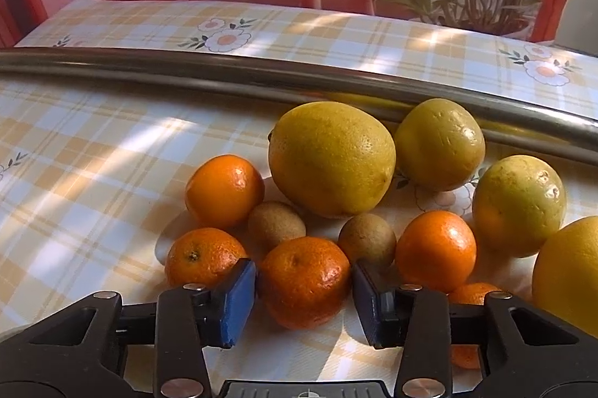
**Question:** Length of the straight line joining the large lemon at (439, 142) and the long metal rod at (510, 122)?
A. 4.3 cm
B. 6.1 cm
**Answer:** B

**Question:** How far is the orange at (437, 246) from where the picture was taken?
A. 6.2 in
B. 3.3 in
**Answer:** A

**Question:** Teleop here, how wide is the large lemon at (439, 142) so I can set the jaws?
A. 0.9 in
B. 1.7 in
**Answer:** B

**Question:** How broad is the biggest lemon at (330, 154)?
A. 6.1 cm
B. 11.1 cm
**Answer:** A

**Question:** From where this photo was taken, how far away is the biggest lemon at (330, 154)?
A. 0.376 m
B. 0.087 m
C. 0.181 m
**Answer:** C

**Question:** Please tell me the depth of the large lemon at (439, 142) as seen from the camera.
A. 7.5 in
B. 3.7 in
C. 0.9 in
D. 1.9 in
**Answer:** A

